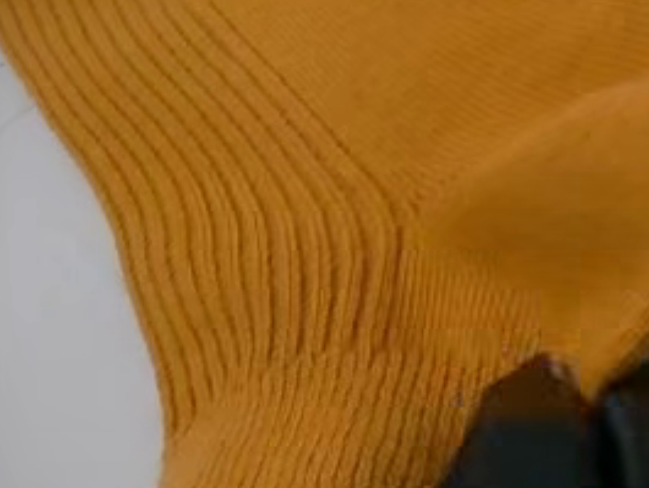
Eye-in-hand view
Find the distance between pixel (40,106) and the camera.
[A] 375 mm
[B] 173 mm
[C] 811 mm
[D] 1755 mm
B
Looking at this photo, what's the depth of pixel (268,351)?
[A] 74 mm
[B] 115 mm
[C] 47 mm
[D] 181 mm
B
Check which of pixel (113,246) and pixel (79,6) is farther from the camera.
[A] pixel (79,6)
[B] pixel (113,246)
A
